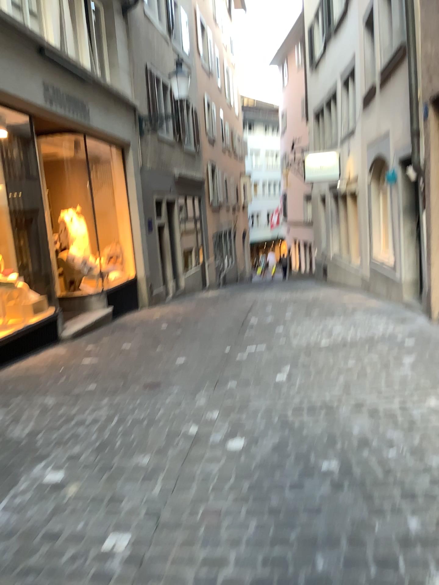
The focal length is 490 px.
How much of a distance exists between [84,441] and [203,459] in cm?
88

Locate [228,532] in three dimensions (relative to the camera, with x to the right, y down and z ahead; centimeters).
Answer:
(5, 112, 222)

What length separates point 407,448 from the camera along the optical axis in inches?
115

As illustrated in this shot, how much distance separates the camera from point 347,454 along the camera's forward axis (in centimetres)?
289

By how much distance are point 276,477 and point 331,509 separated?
418 mm

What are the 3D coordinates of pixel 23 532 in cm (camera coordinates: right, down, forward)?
(-91, 115, 228)

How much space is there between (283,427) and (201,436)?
58 centimetres

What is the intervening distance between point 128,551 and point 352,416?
1929 mm

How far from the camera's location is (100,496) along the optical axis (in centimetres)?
259

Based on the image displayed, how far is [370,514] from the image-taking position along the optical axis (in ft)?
7.45

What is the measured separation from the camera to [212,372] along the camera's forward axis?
481cm

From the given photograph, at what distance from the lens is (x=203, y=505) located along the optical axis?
2469 millimetres

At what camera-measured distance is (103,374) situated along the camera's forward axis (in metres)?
4.78

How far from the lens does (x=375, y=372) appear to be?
4480 millimetres

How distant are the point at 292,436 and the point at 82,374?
7.95 ft

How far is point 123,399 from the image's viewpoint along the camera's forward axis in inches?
161

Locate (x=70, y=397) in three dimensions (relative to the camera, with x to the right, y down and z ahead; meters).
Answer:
(-1.27, 0.96, 4.19)
